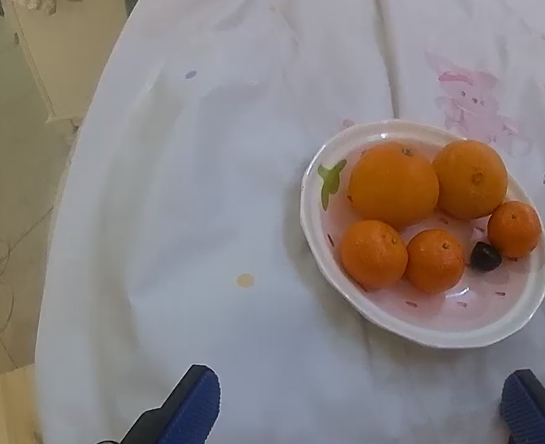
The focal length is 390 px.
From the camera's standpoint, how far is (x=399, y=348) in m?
0.22

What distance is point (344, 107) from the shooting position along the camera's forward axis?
0.33 metres

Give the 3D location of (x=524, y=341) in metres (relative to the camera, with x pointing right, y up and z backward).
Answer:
(0.175, -0.083, -0.219)

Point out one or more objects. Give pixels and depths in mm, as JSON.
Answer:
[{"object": "small dark fruit", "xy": [484, 257], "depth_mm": 246}, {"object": "pink-and-white plate", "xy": [509, 315], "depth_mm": 218}]

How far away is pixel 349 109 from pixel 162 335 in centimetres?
24.0

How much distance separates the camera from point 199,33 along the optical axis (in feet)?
1.06

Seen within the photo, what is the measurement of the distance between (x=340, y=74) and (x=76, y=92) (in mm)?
695

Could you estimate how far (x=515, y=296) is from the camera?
230mm

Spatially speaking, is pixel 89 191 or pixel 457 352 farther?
pixel 89 191

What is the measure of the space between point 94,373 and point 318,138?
0.774 feet

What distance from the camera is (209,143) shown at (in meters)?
0.27

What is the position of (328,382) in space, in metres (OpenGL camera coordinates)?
(0.029, -0.090, -0.203)

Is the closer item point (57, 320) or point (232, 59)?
point (57, 320)

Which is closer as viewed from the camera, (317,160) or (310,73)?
(317,160)

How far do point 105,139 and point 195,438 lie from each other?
25.9cm

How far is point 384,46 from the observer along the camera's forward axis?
0.38m

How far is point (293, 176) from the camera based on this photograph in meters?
0.28

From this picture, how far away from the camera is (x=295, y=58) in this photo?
352mm
